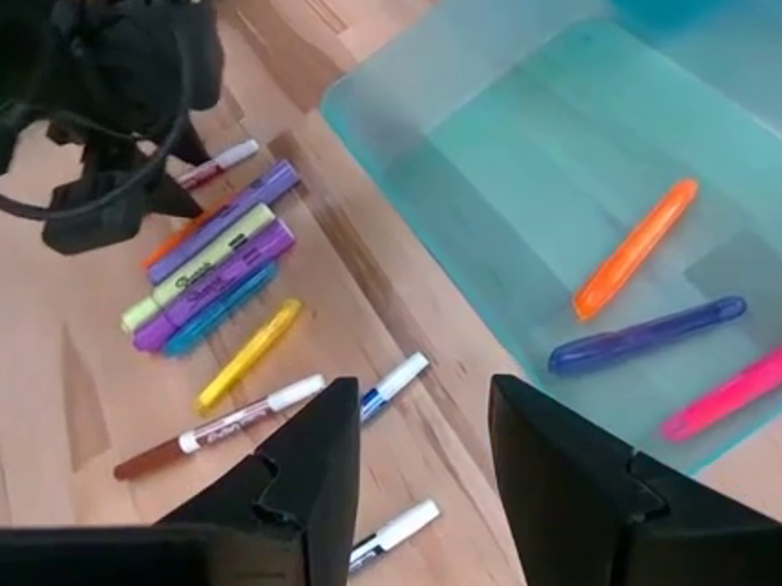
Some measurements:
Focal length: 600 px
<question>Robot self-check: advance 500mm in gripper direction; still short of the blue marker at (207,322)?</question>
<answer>nope</answer>
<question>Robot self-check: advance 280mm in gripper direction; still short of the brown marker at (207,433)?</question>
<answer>nope</answer>
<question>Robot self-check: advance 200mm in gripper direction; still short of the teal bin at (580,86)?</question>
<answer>yep</answer>
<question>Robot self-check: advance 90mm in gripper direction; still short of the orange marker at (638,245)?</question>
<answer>yep</answer>
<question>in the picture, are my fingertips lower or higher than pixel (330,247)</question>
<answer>lower</answer>
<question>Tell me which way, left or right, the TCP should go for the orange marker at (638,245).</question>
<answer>right</answer>
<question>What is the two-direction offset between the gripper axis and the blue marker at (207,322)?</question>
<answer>114mm to the left, then 86mm down</answer>
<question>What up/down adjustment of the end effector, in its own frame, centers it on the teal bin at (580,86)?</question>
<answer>50mm up</answer>
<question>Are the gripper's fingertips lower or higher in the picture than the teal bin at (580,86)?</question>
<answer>lower</answer>
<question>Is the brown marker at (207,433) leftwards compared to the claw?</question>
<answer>yep</answer>
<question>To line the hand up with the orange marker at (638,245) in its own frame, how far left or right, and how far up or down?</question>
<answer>116mm to the right, then 20mm down</answer>
